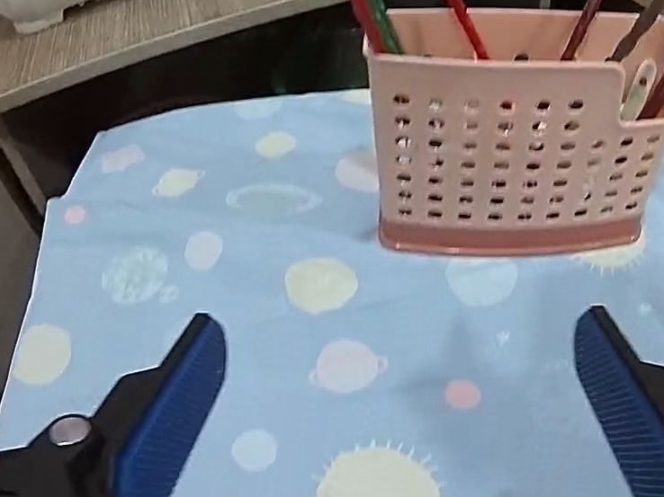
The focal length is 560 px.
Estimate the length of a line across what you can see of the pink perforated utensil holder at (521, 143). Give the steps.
True size ≈ 15.8 cm
Edges: (522, 10), (522, 254)
Apparent size = 254 − 10 = 244 px
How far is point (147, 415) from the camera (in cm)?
7.6
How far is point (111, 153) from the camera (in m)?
0.469
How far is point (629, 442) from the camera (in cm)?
8.2
